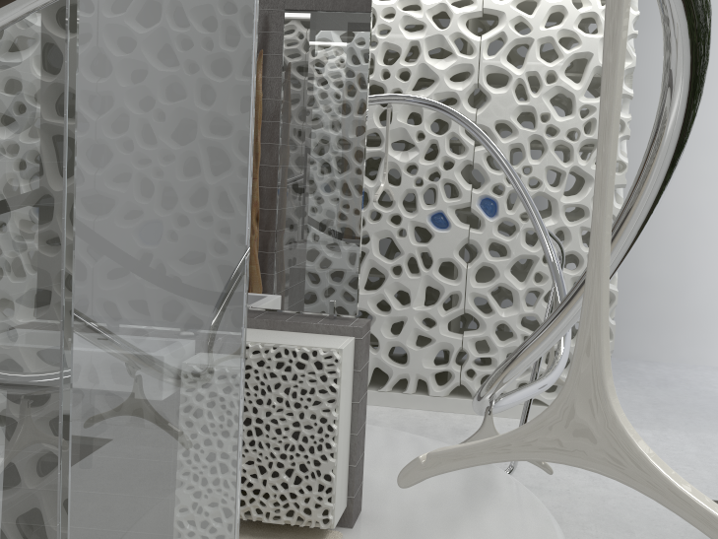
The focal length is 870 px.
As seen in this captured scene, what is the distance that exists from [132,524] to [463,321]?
18.6 feet

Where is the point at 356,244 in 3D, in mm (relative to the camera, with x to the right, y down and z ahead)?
(-11, -103, 3651)

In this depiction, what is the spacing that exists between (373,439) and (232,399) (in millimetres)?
2927

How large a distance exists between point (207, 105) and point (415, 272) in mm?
4732

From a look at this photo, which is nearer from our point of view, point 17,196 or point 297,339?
point 17,196

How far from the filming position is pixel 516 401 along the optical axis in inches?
132

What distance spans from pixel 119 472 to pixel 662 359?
714cm

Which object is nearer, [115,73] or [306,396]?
[115,73]

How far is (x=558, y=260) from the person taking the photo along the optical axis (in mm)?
4608

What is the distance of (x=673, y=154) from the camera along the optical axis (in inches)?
54.1

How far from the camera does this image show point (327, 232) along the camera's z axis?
3.67 m

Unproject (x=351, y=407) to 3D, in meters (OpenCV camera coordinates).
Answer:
(-0.03, 0.56, 3.59)

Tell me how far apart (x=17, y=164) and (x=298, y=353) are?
84.6 inches

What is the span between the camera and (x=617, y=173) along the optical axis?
5580 millimetres

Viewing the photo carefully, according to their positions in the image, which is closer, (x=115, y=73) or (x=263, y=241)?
(x=115, y=73)

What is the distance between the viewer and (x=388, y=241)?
8.21 metres

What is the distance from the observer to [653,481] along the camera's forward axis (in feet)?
2.53

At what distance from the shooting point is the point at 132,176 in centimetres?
142

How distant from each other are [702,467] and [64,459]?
454 cm

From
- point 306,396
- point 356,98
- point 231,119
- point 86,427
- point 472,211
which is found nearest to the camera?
point 86,427

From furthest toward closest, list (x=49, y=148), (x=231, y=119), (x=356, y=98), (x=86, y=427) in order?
1. (x=356, y=98)
2. (x=231, y=119)
3. (x=86, y=427)
4. (x=49, y=148)

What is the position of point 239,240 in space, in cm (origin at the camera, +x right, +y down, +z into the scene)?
(-27, -6, 196)

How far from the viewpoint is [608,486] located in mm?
4673
